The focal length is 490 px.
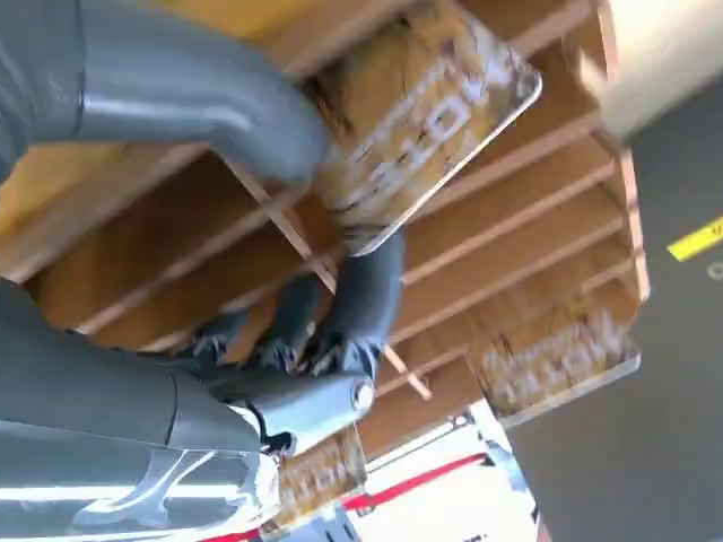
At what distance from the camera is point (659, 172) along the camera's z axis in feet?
1.139

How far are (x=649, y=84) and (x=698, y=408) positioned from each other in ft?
0.662

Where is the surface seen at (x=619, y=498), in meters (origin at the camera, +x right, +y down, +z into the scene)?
(0.137, 0.122, 0.268)

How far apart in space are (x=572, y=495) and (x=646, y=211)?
0.622ft

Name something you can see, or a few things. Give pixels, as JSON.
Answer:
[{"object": "card", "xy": [419, 125]}]

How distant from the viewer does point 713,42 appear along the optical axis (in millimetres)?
318

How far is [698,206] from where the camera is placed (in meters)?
0.321

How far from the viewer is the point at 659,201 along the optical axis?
0.337 metres

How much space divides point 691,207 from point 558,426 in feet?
0.536

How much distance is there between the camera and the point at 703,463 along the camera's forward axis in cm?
25.5

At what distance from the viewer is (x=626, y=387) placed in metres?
0.291

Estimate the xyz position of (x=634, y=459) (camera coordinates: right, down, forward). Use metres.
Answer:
(0.147, 0.102, 0.273)

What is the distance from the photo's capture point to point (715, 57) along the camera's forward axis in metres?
0.331

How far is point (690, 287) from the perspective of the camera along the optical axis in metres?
0.299

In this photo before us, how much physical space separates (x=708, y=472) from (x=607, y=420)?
0.165 ft
